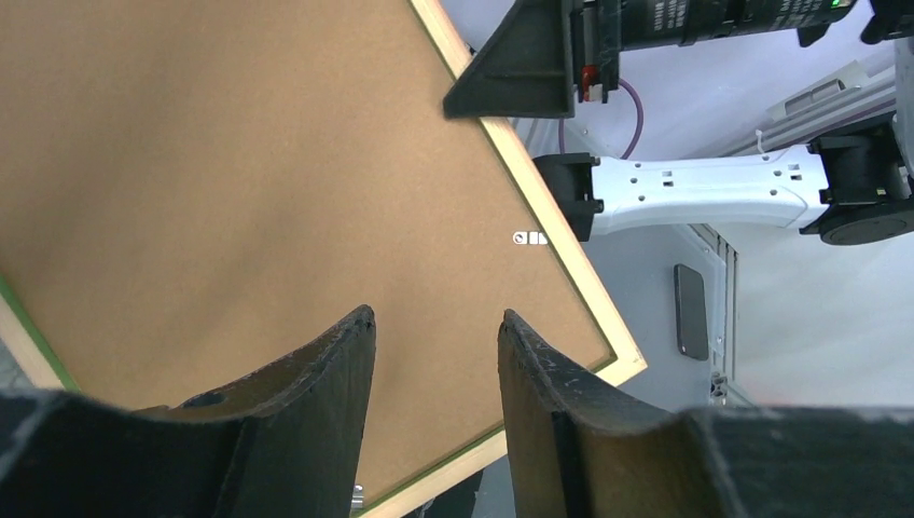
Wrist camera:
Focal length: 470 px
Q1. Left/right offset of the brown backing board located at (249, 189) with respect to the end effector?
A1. Left by 12.6 cm.

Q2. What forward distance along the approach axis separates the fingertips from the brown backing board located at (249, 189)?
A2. Roughly 13.9 cm.

